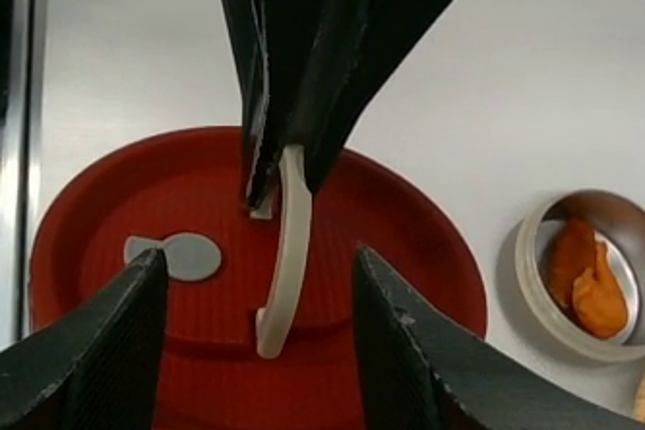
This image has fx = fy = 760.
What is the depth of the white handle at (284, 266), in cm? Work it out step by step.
Actual size ≈ 5.2 cm
Edge pixels: (271, 356), (303, 150)
Apparent size = √((303 − 271)² + (356 − 150)²) = 208 px
Distance from the camera = focal length × actual size / apparent size = 760 × 5.2 / 208 = 19.0 cm
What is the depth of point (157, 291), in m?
0.14
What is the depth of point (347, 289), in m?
0.21
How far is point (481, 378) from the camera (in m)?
0.09
